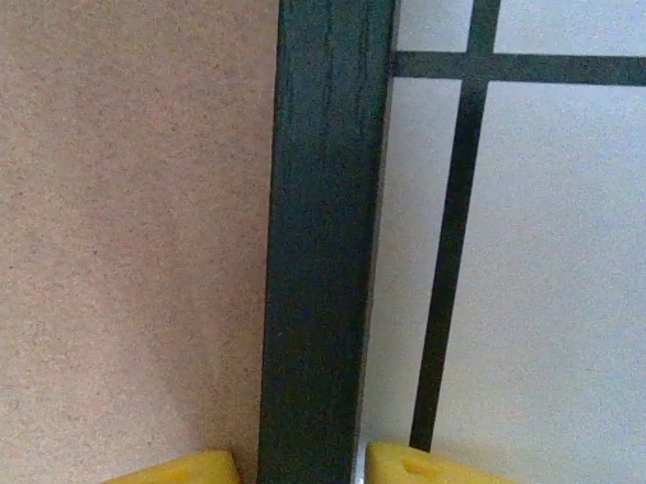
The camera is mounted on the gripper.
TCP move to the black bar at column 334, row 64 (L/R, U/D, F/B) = right by 5 mm / up by 69 mm / forward by 9 mm
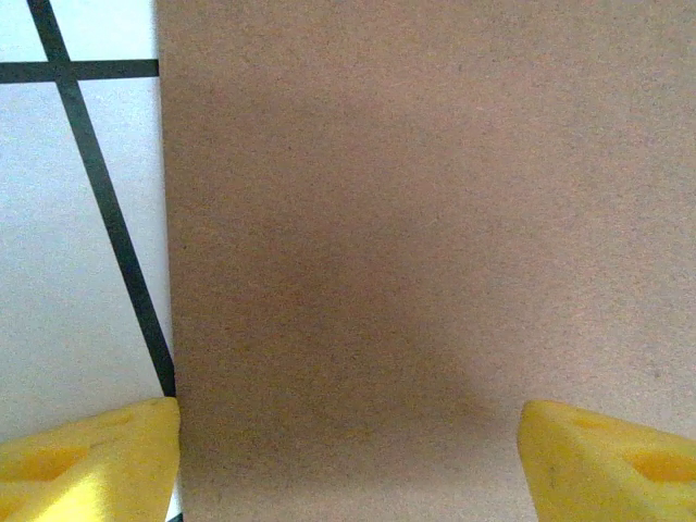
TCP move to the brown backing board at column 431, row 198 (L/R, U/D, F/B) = right by 20 mm / up by 39 mm / forward by 36 mm
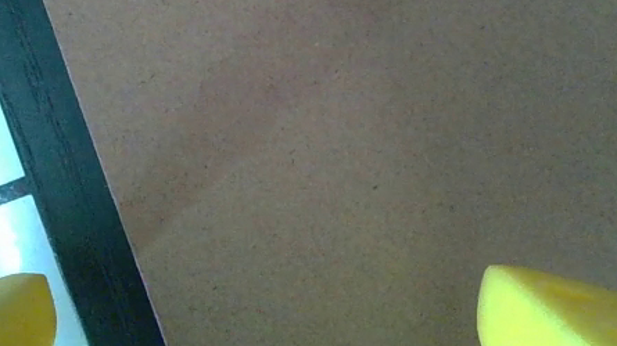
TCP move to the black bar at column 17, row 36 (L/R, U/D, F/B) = left by 51 mm / up by 33 mm / forward by 40 mm
